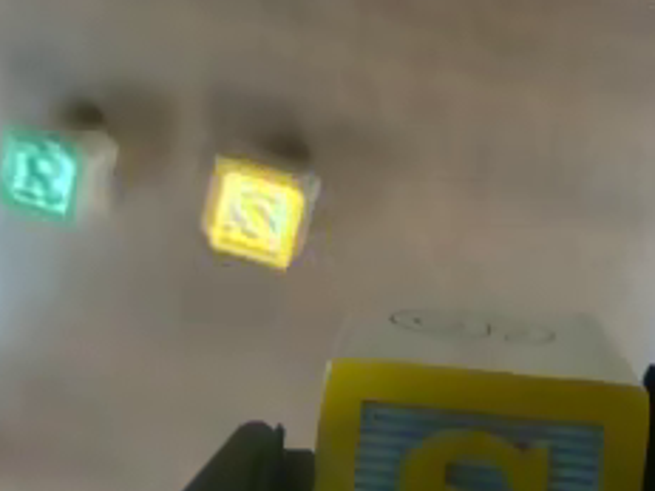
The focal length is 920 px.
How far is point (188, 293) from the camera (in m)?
0.385
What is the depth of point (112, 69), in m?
0.371
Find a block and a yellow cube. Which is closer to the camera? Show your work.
Block: pixel (483, 438), depth ≈ 7.6 cm
Yellow cube: pixel (256, 222), depth ≈ 34.4 cm
Depths: 7.6 < 34.4
Closer to the camera: block
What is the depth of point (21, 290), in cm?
39.1
